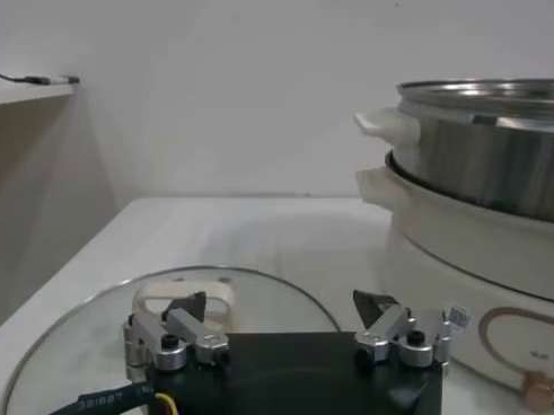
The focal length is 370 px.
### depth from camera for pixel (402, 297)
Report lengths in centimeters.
36.1

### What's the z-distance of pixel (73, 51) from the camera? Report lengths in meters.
0.619

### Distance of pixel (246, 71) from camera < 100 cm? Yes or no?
yes

